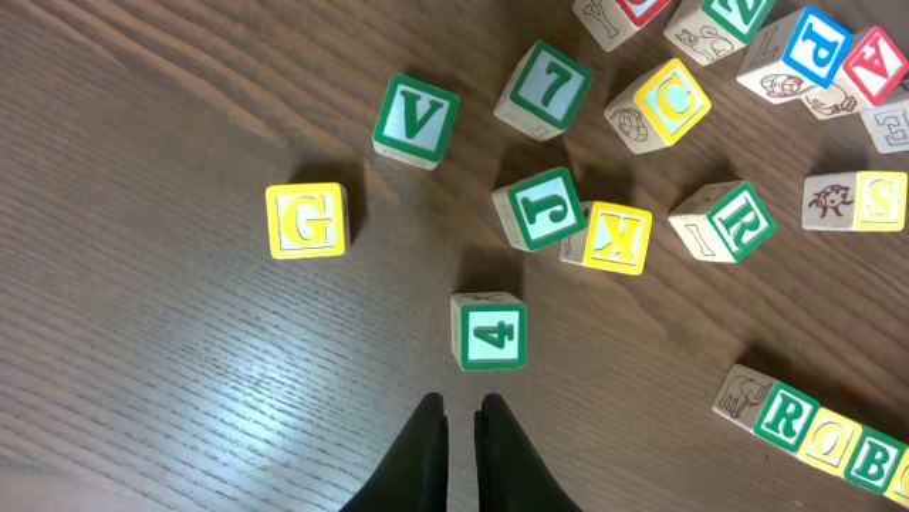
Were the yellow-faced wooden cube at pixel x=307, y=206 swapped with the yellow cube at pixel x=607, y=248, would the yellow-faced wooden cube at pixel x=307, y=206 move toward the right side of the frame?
yes
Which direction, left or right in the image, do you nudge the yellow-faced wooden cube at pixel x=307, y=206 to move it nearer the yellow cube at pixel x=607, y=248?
right
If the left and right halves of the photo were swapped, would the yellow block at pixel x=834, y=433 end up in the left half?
yes
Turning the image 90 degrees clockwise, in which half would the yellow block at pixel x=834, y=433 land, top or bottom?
bottom
